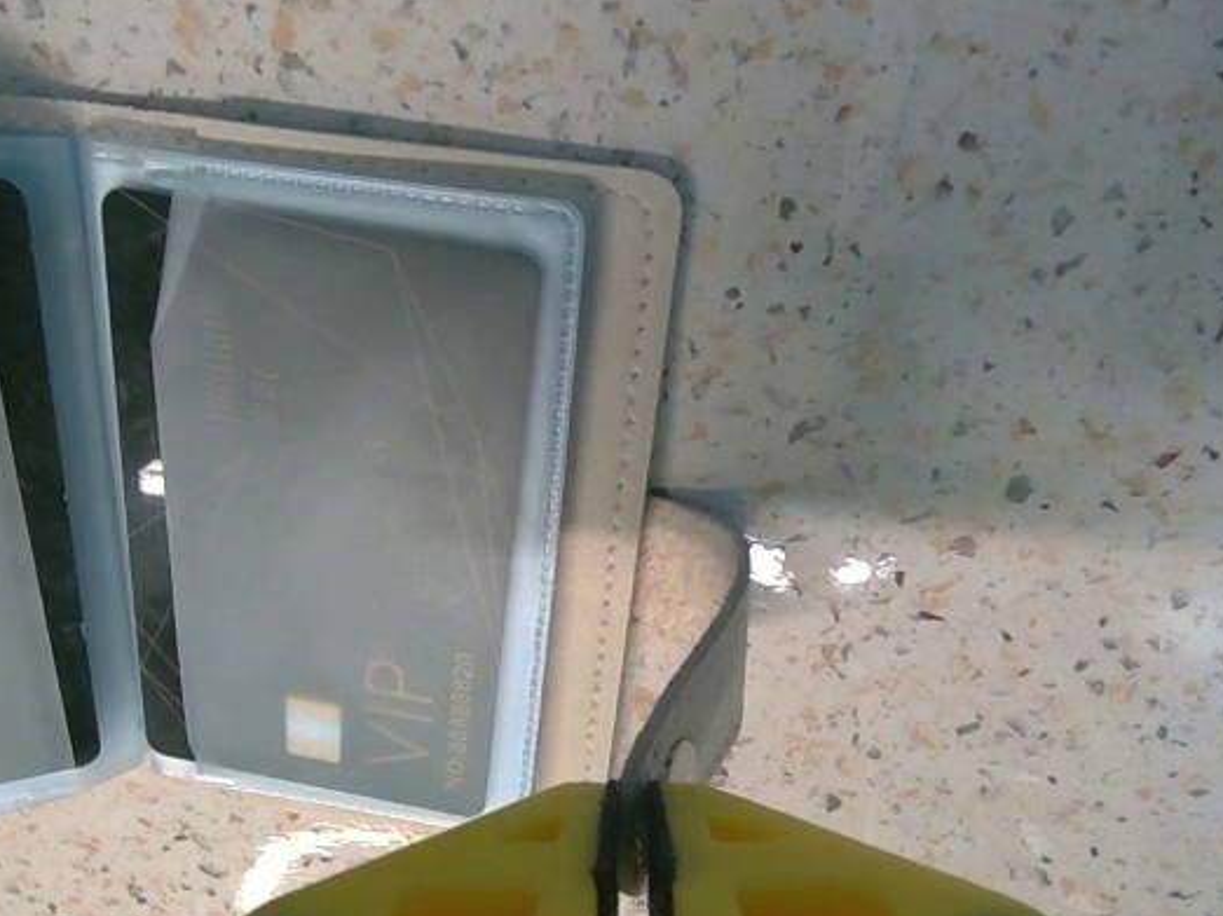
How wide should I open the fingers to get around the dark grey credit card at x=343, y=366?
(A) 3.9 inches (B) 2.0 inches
B
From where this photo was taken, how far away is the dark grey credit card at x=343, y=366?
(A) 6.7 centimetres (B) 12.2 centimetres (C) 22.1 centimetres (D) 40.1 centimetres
B
